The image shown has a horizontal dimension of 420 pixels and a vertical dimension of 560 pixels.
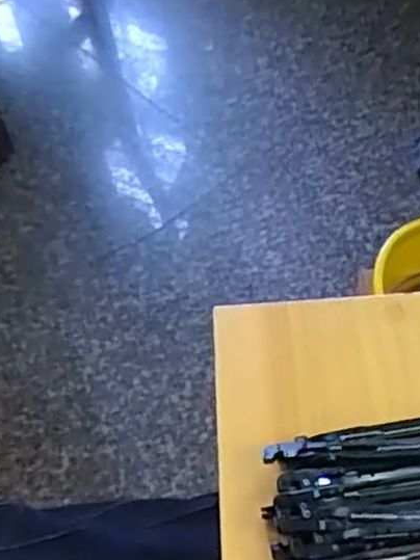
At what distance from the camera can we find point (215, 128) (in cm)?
118.1

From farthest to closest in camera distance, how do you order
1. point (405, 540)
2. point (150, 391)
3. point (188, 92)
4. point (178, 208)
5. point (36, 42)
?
point (36, 42)
point (188, 92)
point (178, 208)
point (150, 391)
point (405, 540)

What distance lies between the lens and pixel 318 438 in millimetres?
311

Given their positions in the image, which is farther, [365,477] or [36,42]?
[36,42]

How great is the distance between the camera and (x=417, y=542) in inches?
10.69

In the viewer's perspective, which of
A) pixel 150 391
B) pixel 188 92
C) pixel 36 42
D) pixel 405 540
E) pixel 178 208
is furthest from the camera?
pixel 36 42

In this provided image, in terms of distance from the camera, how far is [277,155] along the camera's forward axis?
45.46 inches

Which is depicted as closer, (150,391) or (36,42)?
(150,391)

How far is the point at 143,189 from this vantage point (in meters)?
1.158

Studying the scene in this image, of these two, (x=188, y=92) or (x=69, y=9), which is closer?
(x=188, y=92)

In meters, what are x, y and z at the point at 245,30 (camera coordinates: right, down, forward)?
(0.069, -0.421, 1.308)

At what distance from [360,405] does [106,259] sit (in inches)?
30.64

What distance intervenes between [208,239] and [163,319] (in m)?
0.143

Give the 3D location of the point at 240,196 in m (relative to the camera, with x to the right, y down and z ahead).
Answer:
(0.050, -0.121, 1.116)

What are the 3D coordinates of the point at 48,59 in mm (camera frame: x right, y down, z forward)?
(-270, -373, 1368)

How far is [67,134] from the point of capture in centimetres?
122.9

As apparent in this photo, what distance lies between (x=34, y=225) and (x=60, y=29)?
0.457 meters

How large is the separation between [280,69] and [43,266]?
1.705 feet

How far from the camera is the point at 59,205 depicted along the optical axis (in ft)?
3.713

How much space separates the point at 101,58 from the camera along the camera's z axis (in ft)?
4.390

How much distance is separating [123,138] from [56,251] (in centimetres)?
24.2

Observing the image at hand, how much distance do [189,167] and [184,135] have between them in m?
0.063

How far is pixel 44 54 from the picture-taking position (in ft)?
4.505
